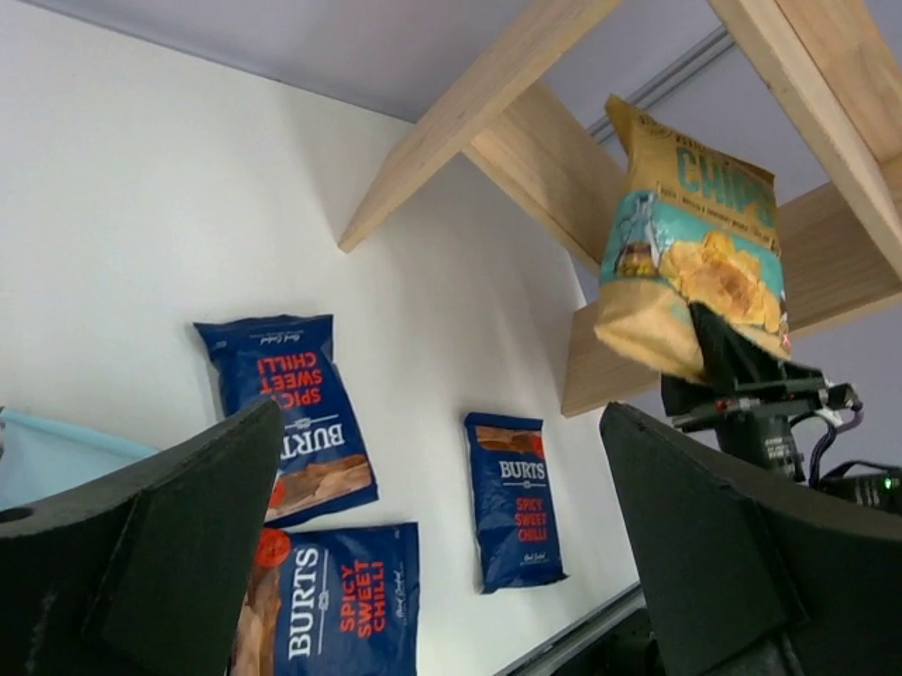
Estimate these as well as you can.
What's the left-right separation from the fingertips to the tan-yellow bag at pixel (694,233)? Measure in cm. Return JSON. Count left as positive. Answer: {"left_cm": -20.0}
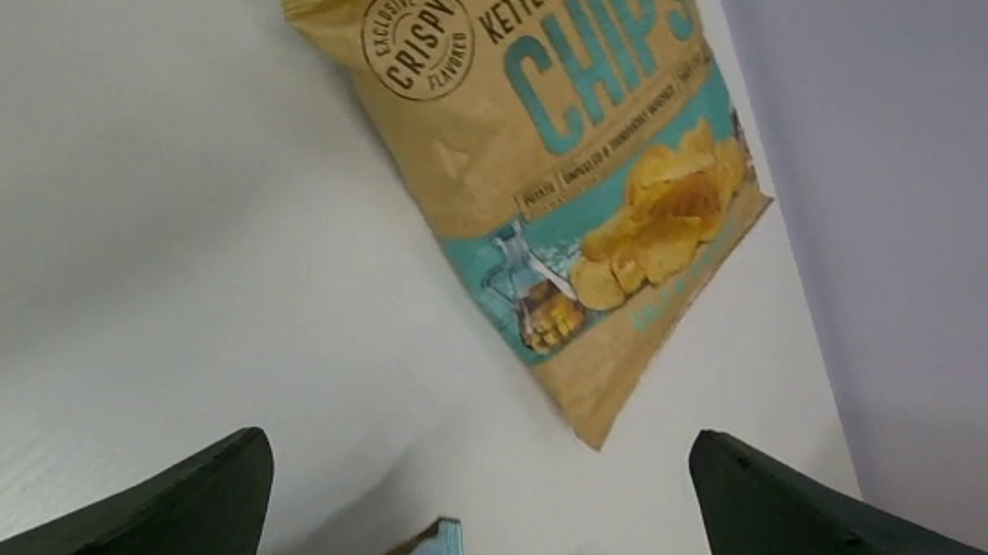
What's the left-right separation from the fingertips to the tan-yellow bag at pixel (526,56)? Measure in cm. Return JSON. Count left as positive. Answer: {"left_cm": -1.4}
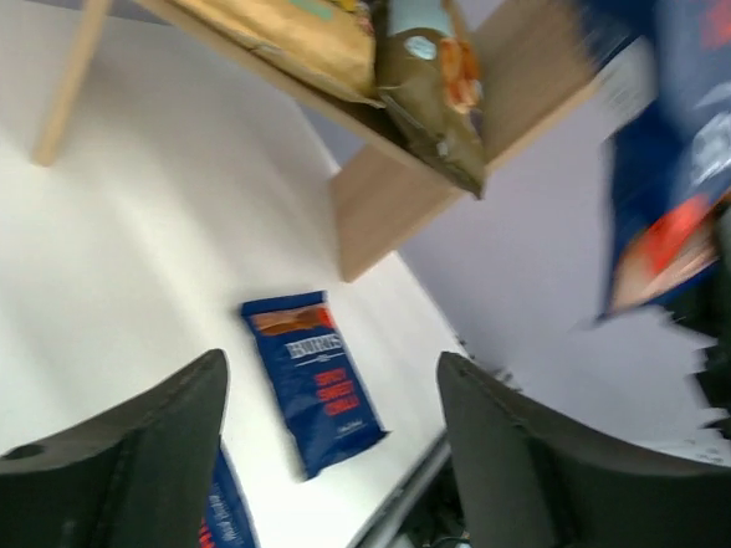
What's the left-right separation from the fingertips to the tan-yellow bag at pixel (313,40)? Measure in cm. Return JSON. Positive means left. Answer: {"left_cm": 2.3}
